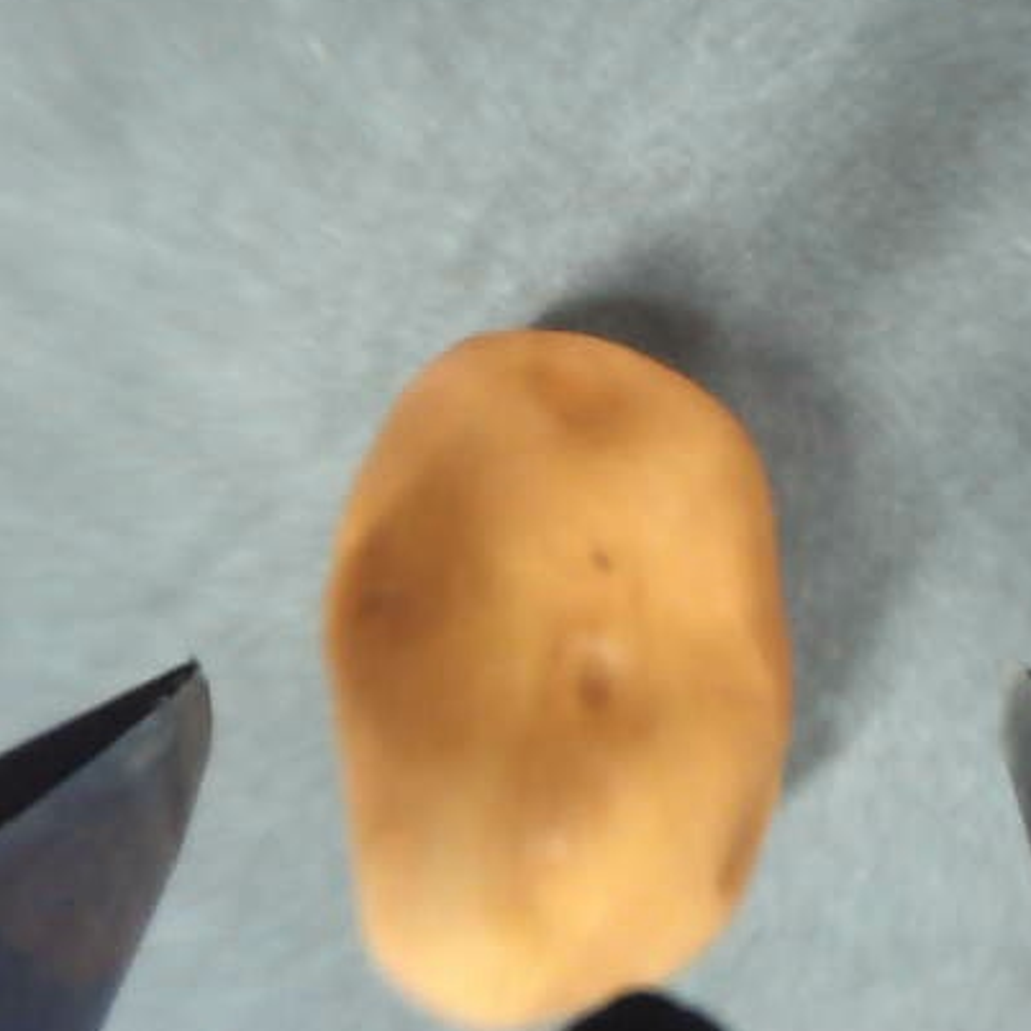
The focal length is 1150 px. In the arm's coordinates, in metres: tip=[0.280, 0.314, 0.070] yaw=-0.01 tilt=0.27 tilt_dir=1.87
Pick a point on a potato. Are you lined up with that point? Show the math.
Potato: at (560, 668)
Spot straight below the gripper: (628, 689)
Gap right in the picture ~ -0.008 m
Gap up in the picture ~ 0.002 m
Picture right, in the arm's axes = (cos(yaw), sin(yaw)) = (cos(-0.01), sin(-0.01)) = (1.000, -0.010)
Picture up, in the arm's axes = (-sin(yaw), cos(yaw)) = (0.010, 1.000)
Move = gap right * picture right + gap up * picture up = -0.008 * (1.000, -0.010) + 0.002 * (0.010, 1.000) = (-0.008, 0.002) m
Target = tip + move = (0.280, 0.314) + (-0.008, 0.002) = (0.272, 0.316) m
Distance to move = sqrt((-0.008)**2 + 0.002**2) = 0.008 m
Lined up (within 0.02 m)? 0.008 < 0.02, so yes
